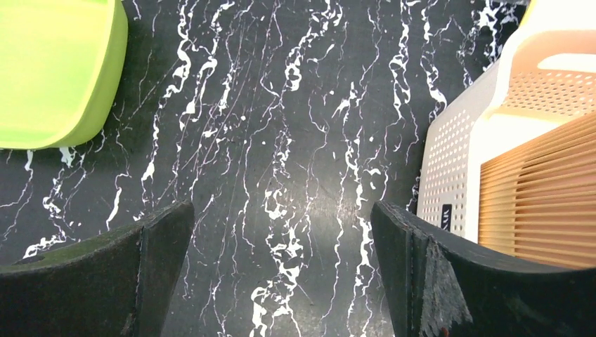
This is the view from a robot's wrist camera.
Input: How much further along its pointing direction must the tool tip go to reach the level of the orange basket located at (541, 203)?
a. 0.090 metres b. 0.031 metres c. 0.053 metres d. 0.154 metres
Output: b. 0.031 metres
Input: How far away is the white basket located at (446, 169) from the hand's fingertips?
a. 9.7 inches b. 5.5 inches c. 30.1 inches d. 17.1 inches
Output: a. 9.7 inches
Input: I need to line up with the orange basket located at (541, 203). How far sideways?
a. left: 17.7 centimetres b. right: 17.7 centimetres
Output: b. right: 17.7 centimetres
